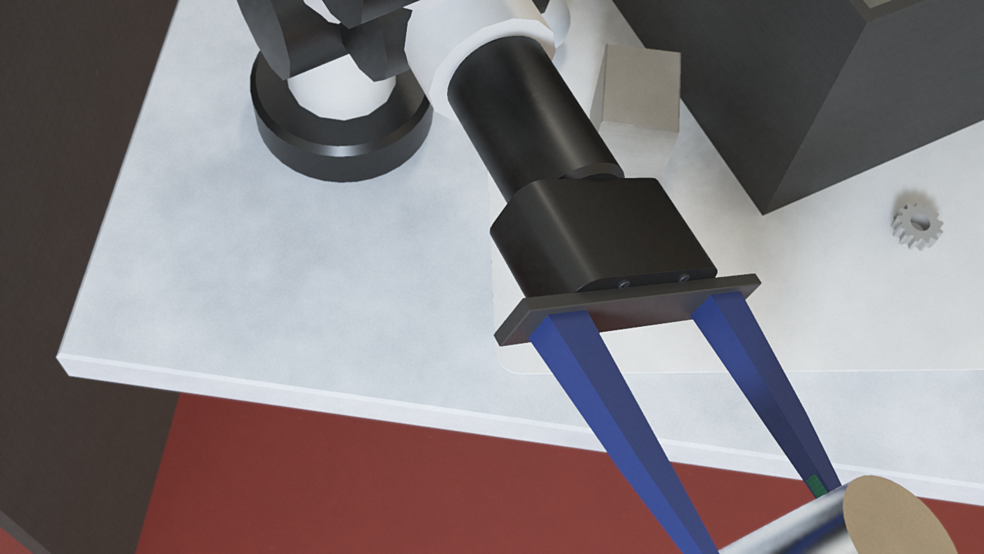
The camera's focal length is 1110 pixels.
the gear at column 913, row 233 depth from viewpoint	64.1cm.
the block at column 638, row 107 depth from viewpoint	60.1cm.
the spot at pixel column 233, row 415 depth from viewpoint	132.6cm.
